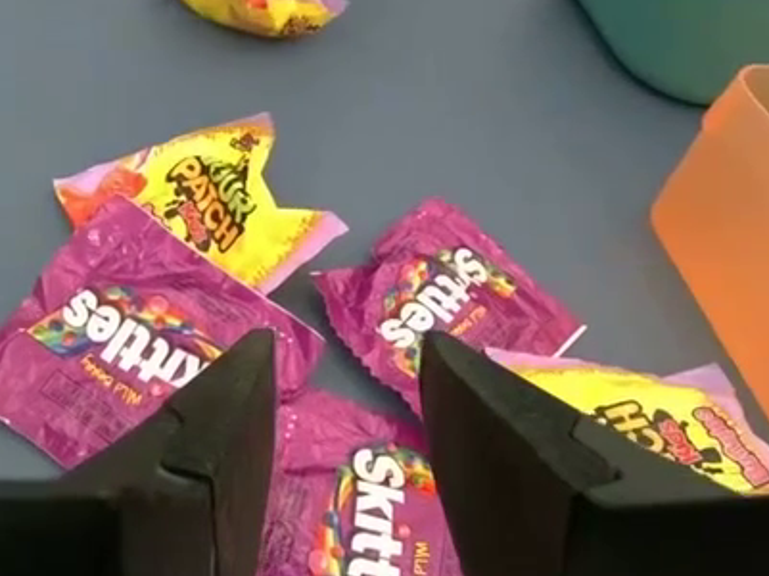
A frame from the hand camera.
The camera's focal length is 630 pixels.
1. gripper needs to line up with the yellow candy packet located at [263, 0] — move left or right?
Left
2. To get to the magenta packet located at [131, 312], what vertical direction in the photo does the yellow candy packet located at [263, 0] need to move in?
Down
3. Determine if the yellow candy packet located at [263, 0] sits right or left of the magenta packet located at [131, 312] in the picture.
Right
